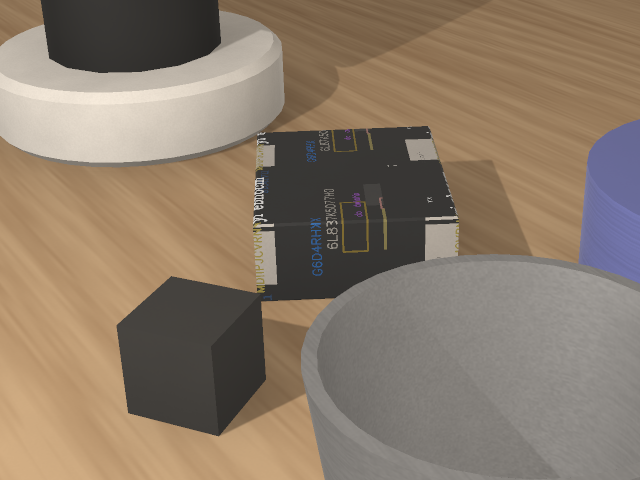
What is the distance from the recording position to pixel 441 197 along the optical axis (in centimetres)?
38.7

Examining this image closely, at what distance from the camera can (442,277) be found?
0.24m

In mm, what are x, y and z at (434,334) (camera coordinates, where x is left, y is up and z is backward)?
(-25, -20, -241)

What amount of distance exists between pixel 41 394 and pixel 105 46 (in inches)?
8.07

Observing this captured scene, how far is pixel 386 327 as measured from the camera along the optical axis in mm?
234

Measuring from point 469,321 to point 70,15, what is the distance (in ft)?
1.03

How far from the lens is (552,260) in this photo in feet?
0.78

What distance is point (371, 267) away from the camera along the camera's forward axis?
1.251 feet

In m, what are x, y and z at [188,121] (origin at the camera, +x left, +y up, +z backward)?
(0.058, 0.052, -0.489)

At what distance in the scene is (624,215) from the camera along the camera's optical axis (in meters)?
0.34

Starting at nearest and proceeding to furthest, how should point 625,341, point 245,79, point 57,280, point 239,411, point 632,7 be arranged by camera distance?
1. point 625,341
2. point 239,411
3. point 57,280
4. point 245,79
5. point 632,7

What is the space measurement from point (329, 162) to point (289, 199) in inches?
1.36

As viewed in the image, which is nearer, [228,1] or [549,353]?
[549,353]

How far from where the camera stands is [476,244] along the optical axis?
16.52 inches

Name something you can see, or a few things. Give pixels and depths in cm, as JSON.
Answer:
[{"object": "cube", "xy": [192, 354], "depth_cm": 31.0}]

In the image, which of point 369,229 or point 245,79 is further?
point 245,79

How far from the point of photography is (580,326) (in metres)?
0.23

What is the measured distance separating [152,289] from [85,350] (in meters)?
0.04
